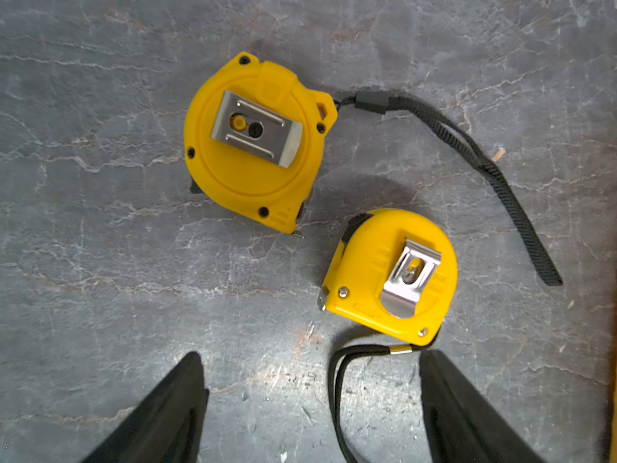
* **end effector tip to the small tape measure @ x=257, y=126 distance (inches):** 3
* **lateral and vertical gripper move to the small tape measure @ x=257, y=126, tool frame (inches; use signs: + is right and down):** (-1, -2)
